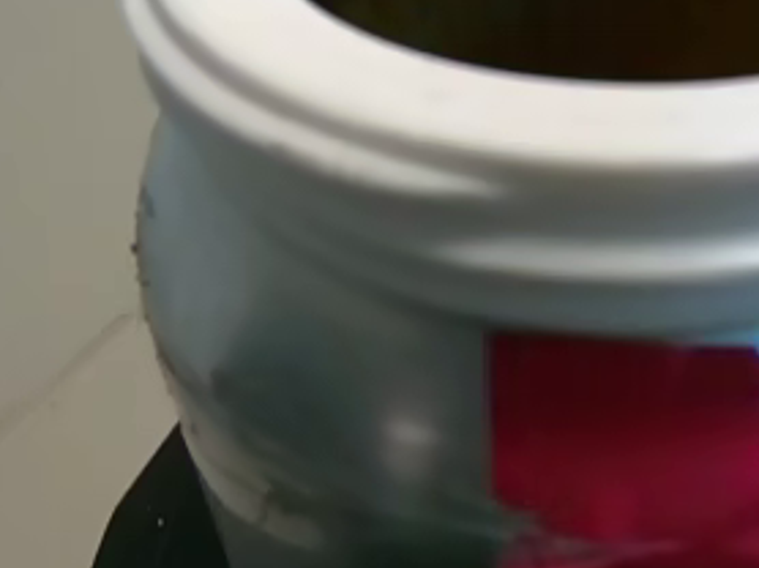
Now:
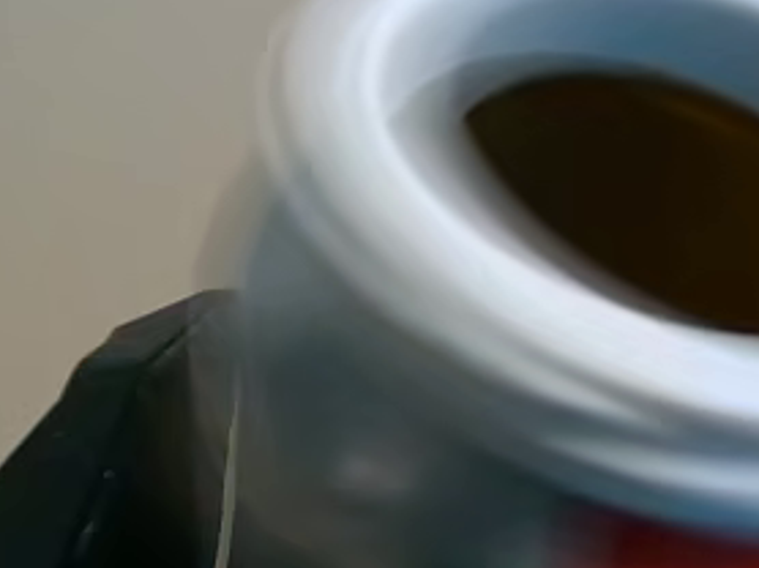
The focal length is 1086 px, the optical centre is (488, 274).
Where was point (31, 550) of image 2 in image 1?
on the gripper
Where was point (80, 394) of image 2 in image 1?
on the gripper
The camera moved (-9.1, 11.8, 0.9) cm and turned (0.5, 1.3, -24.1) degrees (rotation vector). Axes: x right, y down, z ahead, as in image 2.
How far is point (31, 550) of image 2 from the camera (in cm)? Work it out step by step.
In image 1: it moves with the camera, so can't triangulate
Depth by eye ≈ 7.8 cm
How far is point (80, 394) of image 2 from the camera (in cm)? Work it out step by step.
In image 1: it moves with the camera, so can't triangulate
Depth by eye ≈ 9.4 cm
